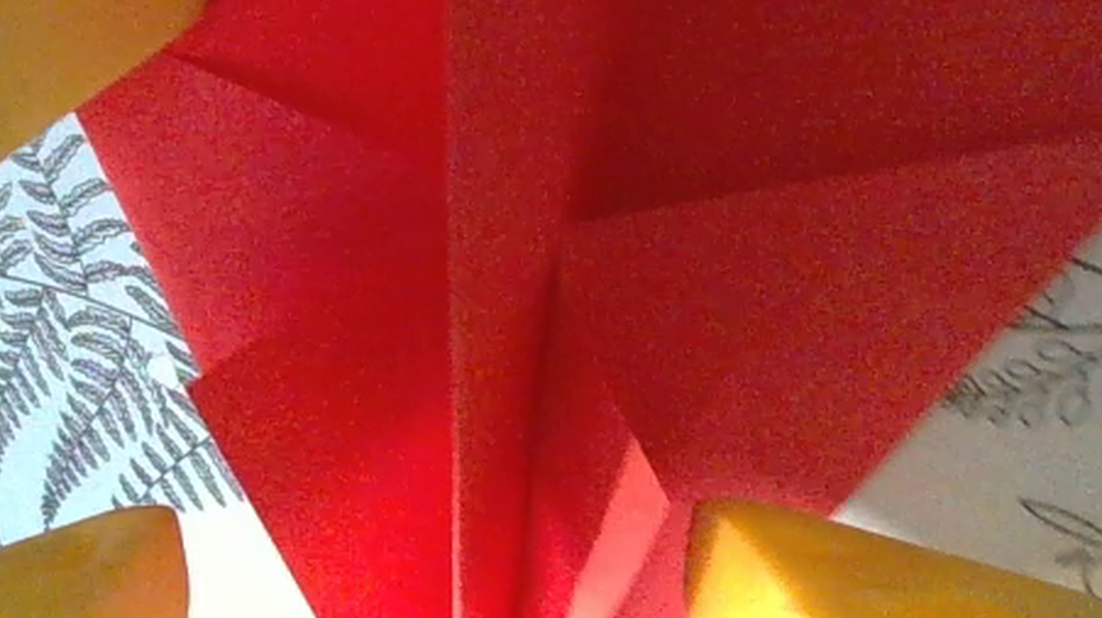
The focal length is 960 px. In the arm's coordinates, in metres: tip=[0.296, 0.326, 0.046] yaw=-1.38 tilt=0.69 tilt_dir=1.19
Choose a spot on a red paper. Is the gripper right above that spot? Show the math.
Red paper: pixel (687, 37)
Going straight down, the gripper lands at: (534, 479)
Offset right in the image ≈ 0.017 m
Offset up in the image ≈ 0.050 m
Image right, in the arm's axes = (cos(yaw), sin(yaw)) = (cos(-1.38), sin(-1.38)) = (0.190, -0.982)
Image up, in the arm's axes = (-sin(yaw), cos(yaw)) = (0.982, 0.190)
Move = offset right · image right + offset up · image up = 0.017 · (0.190, -0.982) + 0.050 · (0.982, 0.190) = (0.052, -0.007) m
Target = tip + move = (0.296, 0.326) + (0.052, -0.007) = (0.348, 0.319) m
Length of the move = √(0.052² + (-0.007)²) = 0.052 m
Lined up (within 0.02 m)? 0.052 ≥ 0.02, so no
